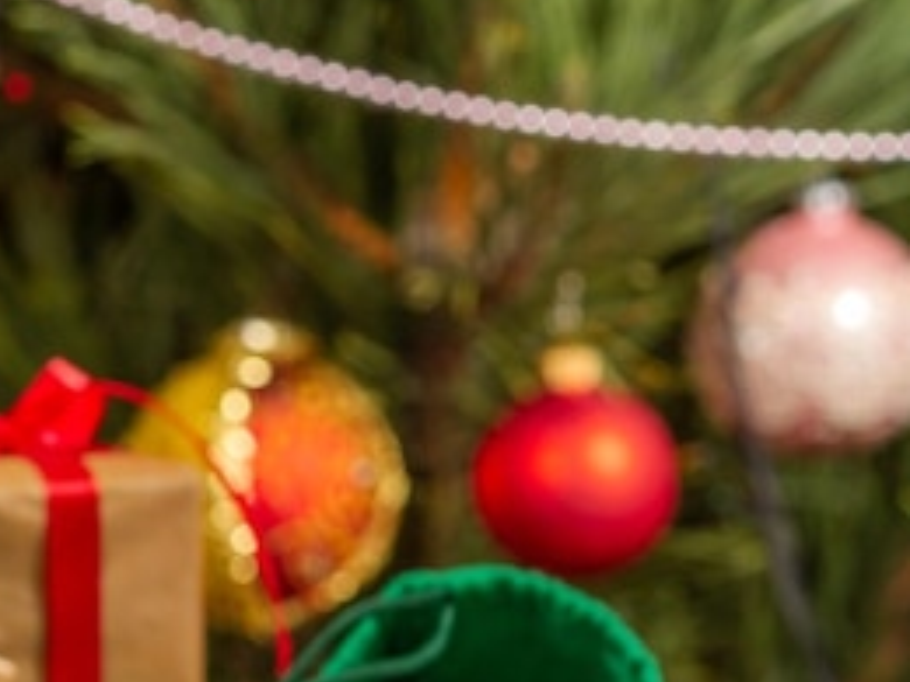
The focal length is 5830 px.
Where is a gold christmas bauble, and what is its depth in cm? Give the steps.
Pixel: (281, 473)
Edge pixels: (236, 323), (320, 613)
Size in the image = sqrt((320 - 236)^2 + (613 - 323)^2) = 302 px
True size ≈ 8.0 cm
Distance = focal length * true size / size in the image = 5830 * 8.0 / 302 = 154.4 cm
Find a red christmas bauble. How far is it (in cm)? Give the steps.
Pixel: (579, 480)
Edge pixels: (477, 501), (677, 459)
Size in the image = sqrt((677 - 477)^2 + (501 - 459)^2) = 204 px
True size ≈ 5.3 cm
Distance = focal length * true size / size in the image = 5830 * 5.3 / 204 = 151.5 cm
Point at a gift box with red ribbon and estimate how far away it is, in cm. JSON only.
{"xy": [71, 655], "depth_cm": 115.1}
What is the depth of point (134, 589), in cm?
115.6
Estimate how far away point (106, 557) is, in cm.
115.2
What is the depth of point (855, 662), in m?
1.704
